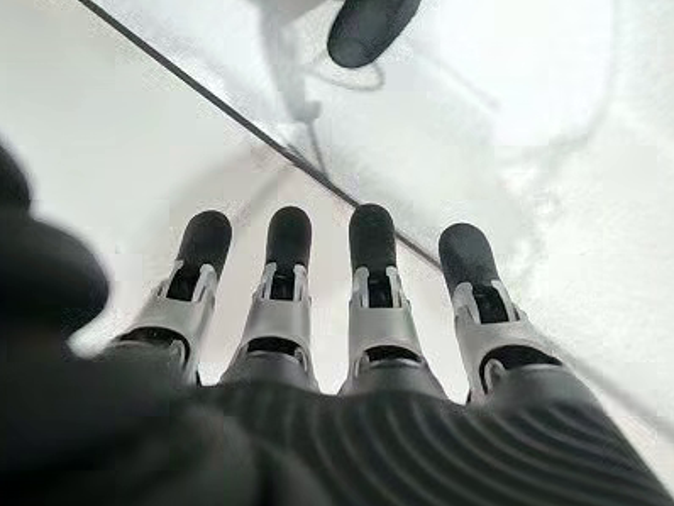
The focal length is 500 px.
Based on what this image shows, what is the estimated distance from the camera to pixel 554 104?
1.717 feet

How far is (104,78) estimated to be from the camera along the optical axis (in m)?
0.39

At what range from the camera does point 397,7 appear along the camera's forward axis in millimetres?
483

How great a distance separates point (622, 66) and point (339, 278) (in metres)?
0.36

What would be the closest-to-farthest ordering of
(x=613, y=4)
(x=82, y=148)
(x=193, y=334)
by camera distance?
(x=193, y=334), (x=82, y=148), (x=613, y=4)

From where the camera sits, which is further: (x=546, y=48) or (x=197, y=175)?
(x=546, y=48)

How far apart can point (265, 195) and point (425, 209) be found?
23.2 centimetres

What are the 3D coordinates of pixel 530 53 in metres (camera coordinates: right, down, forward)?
(0.190, -0.198, 0.508)

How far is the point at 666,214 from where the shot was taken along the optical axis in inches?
21.60

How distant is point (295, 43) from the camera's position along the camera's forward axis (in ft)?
1.74

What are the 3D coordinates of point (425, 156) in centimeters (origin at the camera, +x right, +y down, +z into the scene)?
(9.6, -10.6, 55.7)

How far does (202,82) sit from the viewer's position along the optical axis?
556 mm

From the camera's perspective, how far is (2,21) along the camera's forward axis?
361mm

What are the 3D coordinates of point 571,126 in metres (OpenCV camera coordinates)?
(0.235, -0.130, 0.529)

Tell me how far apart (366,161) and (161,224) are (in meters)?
0.32

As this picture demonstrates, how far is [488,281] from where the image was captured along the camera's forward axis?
118mm

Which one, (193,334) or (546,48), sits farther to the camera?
(546,48)

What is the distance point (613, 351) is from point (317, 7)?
503 mm

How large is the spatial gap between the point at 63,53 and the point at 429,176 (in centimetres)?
37.8

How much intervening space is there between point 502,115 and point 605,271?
0.675 feet

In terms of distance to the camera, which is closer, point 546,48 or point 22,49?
point 22,49

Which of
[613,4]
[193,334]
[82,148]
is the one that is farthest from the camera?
[613,4]

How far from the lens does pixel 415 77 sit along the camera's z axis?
530mm
